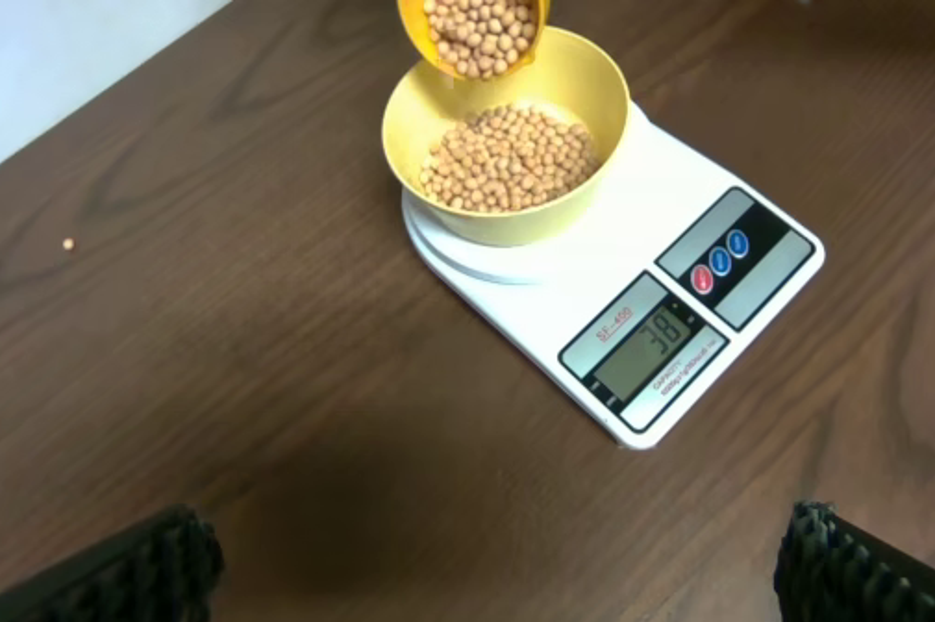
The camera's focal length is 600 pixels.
The white scale at pixel (632, 302), relative to the gripper: left side or right side?
Answer: Right.
Please give the horizontal and the vertical move that line up the jaws with the pale yellow bowl at pixel (574, 82). (in inches)
Answer: Right 1.5 in / up 2.1 in.
Estimate the camera's range to the pale yellow bowl at pixel (574, 82). (in inches)
Answer: Approx. 12.4 in.
From the fingertips, how far forward (along the gripper axis) is the display at pixel (660, 335)? (in inches)
Answer: Approx. 7.7 in.
What advance is still needed to bring the fingertips level with the white scale at pixel (632, 302)? (in inches)
Answer: Approx. 8.2 in.
